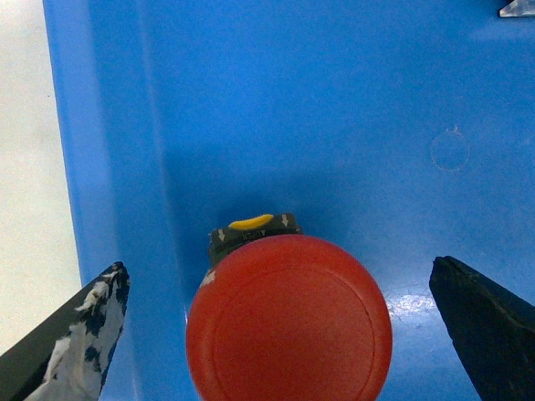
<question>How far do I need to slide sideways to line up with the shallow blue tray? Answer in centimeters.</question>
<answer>1.6 right</answer>
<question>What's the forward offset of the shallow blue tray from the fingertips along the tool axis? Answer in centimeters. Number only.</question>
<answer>6.6</answer>
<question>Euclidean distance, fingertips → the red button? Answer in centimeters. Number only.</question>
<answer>2.7</answer>
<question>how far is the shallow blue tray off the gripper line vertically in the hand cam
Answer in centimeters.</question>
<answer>2.9 up</answer>
